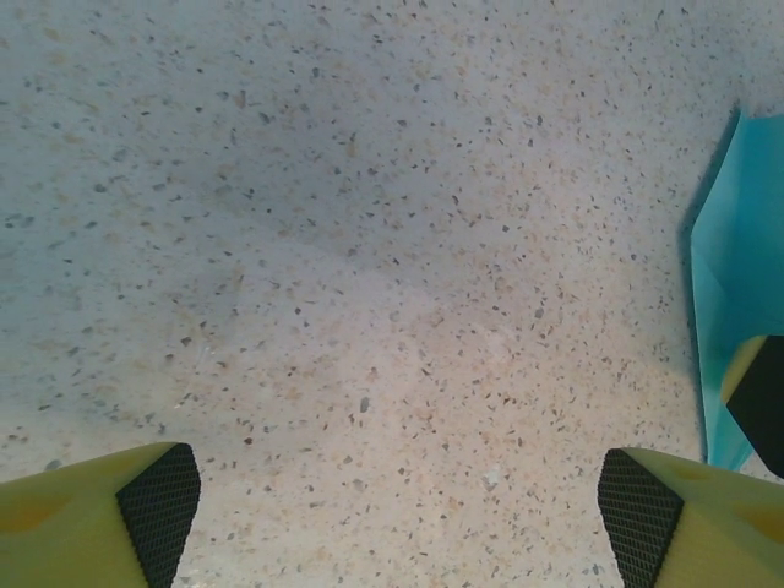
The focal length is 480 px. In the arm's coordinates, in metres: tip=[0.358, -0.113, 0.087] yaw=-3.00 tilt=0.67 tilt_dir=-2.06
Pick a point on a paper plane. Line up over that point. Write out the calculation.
Paper plane: pixel (741, 282)
Going straight down, the gripper lands at: (304, 404)
Gap right in the picture ≈ 0.229 m
Gap up in the picture ≈ 0.049 m
Picture right, in the arm's axes = (cos(yaw), sin(yaw)) = (cos(-3.00), sin(-3.00)) = (-0.990, -0.141)
Picture up, in the arm's axes = (-sin(yaw), cos(yaw)) = (0.141, -0.990)
Move = gap right · picture right + gap up · picture up = 0.229 · (-0.990, -0.141) + 0.049 · (0.141, -0.990) = (-0.220, -0.081) m
New position = tip + move = (0.358, -0.113) + (-0.220, -0.081) = (0.138, -0.194) m
Distance to move = √((-0.220)² + (-0.081)²) = 0.234 m
Lined up already (within 0.02 m)? 0.234 ≥ 0.02, so no
